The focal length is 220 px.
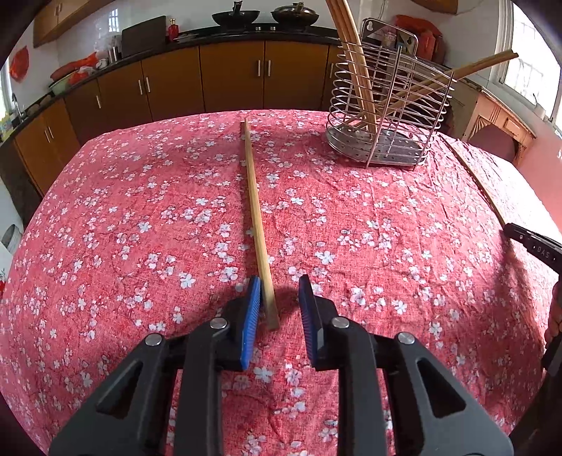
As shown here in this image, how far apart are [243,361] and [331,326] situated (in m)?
0.035

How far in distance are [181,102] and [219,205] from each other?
135.0cm

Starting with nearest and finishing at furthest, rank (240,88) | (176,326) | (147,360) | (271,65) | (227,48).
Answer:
(147,360) → (176,326) → (227,48) → (271,65) → (240,88)

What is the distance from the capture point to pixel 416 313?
0.120 meters

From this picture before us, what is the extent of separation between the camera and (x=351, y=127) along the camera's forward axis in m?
0.245

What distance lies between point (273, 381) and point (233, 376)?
0.85 inches

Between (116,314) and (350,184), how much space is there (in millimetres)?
224

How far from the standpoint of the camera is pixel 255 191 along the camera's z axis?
7.11 inches

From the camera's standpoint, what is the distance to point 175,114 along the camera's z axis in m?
1.164

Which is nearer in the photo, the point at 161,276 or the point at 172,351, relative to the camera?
the point at 172,351

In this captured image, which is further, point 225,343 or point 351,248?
point 351,248

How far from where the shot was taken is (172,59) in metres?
0.863

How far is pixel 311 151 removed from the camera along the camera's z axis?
23.2cm

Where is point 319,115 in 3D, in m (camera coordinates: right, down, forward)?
(0.061, -0.179, 0.306)

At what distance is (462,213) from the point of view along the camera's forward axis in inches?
7.43

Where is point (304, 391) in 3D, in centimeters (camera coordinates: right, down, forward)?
(1.3, 8.8, 9.1)

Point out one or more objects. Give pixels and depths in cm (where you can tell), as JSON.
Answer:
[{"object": "wire utensil holder", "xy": [386, 105]}, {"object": "red floral tablecloth", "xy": [141, 210], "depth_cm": 16.4}]

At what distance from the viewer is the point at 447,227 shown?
0.173m
